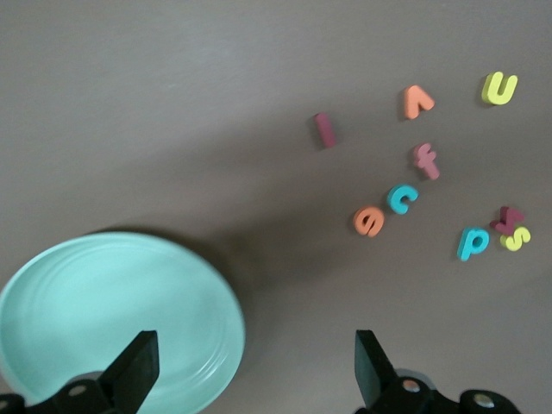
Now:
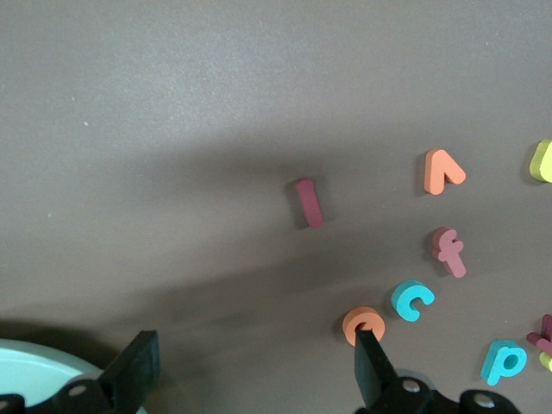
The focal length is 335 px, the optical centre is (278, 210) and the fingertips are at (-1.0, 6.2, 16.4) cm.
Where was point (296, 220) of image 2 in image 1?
[316, 144]
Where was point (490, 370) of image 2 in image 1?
[462, 249]
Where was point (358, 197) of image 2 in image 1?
[358, 124]
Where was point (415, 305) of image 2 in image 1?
[404, 202]
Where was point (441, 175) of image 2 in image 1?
[416, 104]
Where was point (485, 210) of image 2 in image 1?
[450, 128]
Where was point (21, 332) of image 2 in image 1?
[144, 231]
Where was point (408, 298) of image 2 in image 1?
[398, 197]
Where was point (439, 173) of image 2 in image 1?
[414, 103]
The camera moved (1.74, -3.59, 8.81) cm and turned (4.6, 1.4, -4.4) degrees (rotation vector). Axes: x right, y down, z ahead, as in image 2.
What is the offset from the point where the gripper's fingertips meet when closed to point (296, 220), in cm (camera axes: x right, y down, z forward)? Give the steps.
Same point in image 1: (316, 144)
Lens distortion: small
Corrected for the turn = (316, 144) rotated by (-4.6, -1.4, 4.4) degrees = (311, 174)
Shift in y = 174 − 220 = -46 px
Pixels from centre = 174 − 210 = -36 px
Depth = (focal length × move down − pixels from centre × move ahead) / shift = (335 × (-3.59) − (-36) × 8.81) / (-46) = (-1202.65 − (-317.16)) / (-46) = -885.49 / (-46) = 19.2 cm
Right of the camera = (x − centre x) × depth / focal length = (296 − 278) × 19.2 / 335 = 1.0 cm
Down from the camera = (y − centre y) × depth / focal length = (220 − 210) × 19.2 / 335 = 0.6 cm
From the fingertips = (right, down, depth) − fingertips = (1.0, 0.6, 19.2) − (-1.0, 6.2, 16.4) = (2.0, -5.6, 2.8) cm
Between the fingers? no
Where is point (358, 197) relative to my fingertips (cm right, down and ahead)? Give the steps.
Same point in image 1: (358, 124)
Lens distortion: small
Corrected for the turn = (358, 124) rotated by (-4.6, -1.4, 4.4) degrees = (353, 158)
Shift in y = 158 − 197 = -39 px
Pixels from centre = 158 − 210 = -52 px
Depth = (focal length × move down − pixels from centre × move ahead) / shift = (335 × (-3.59) − (-52) × 8.81) / (-39) = (-1202.65 − (-458.12)) / (-39) = -744.53 / (-39) = 19.1 cm
Right of the camera = (x − centre x) × depth / focal length = (358 − 278) × 19.1 / 335 = 4.6 cm
Down from the camera = (y − centre y) × depth / focal length = (197 − 210) × 19.1 / 335 = -0.7 cm
From the fingertips = (right, down, depth) − fingertips = (4.6, -0.7, 19.1) − (-1.0, 6.2, 16.4) = (5.6, -6.9, 2.7) cm
Between the fingers? no
